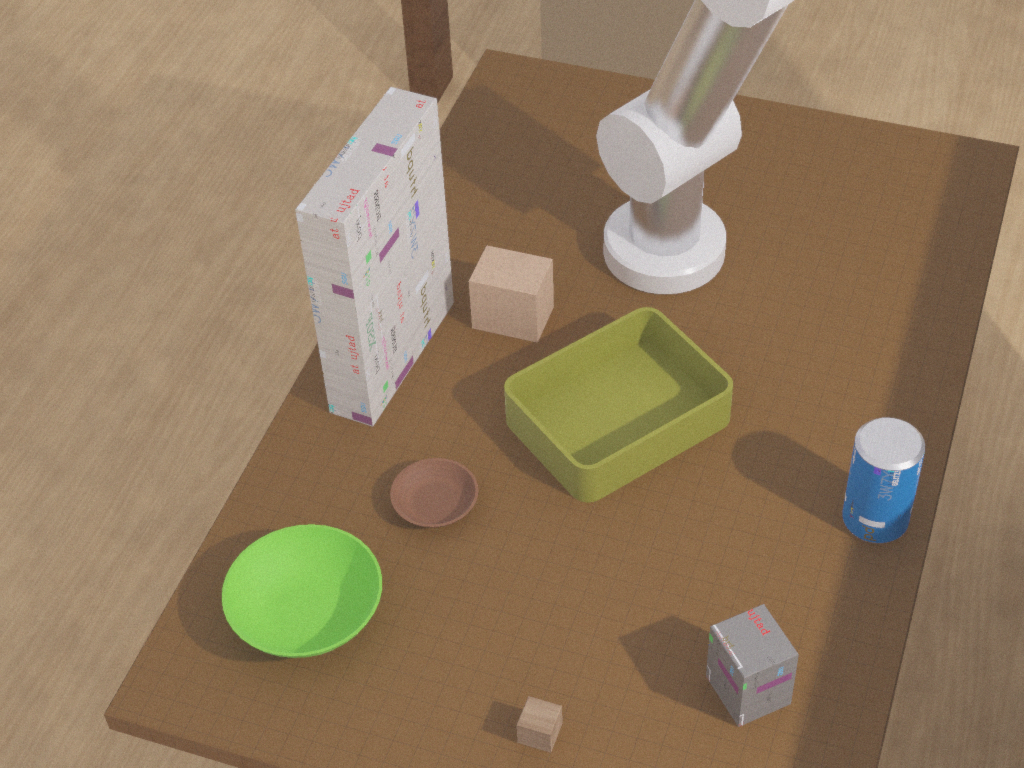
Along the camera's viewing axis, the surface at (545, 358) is 6.0 feet out.
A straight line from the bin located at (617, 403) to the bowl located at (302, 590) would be 1.3 feet long.
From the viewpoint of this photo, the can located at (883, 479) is 5.4 feet away.
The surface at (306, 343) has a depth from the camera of 9.1 feet.
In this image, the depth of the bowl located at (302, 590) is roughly 5.6 feet.
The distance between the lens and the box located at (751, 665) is 5.0 feet.
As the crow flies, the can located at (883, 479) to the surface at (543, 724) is 1.3 feet.
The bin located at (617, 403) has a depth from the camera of 6.1 feet.
